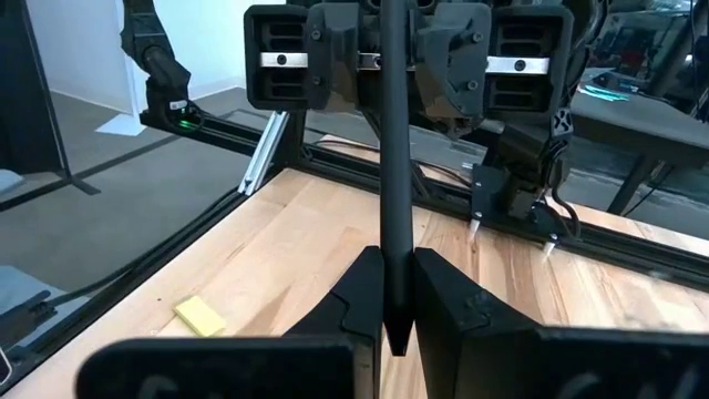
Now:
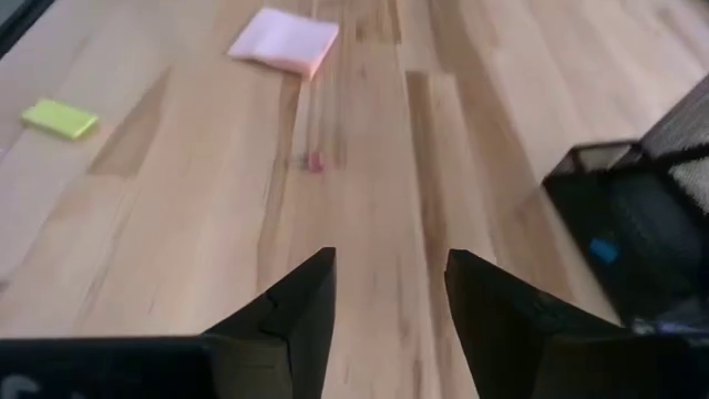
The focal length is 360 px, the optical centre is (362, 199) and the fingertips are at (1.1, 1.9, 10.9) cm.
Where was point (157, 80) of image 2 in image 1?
[277, 296]
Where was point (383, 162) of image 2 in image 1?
out of view
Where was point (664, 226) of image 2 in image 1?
out of view
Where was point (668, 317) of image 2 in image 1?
out of view
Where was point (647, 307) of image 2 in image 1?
out of view
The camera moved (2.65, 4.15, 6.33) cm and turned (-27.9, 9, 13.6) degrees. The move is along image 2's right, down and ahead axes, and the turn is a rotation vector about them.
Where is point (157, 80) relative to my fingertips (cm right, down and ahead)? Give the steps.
In image 1: (277, 296)
Lens distortion: small
With the camera's turn undone = (277, 296) rotated by (27.9, -9, -13.6) degrees = (222, 144)
Parallax in x = 222 - 157 = 65 px
Pixels from centre = 222 - 362 = -140 px
Depth = (focal length * move right - pixels from centre * move ahead) / parallax = (360 * 2.65 - (-140) * 6.33) / 65 = (954 - (-886.2)) / 65 = 1840.2 / 65 = 28.3 cm
Right of the camera ~ -16.3 cm
Down from the camera ~ -9.5 cm
Offset = (right, down, depth) - fingertips = (-16.3, -9.5, 28.3) - (1.1, 1.9, 10.9) = (-17.4, -11.4, 17.4) cm
Between the fingers? no
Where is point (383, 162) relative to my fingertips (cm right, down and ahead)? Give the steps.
In image 1: out of view, so can't triangulate
Estimated depth ~ 25.4 cm
Right of the camera = (x - centre x) * depth / focal length = (383 - 362) * 25.4 / 360 = 1.5 cm
Down from the camera = (y - centre y) * depth / focal length = (162 - 199) * 25.4 / 360 = -2.6 cm
Offset = (right, down, depth) - fingertips = (1.5, -2.6, 25.4) - (1.1, 1.9, 10.9) = (0.4, -4.5, 14.5) cm
Between the fingers? no
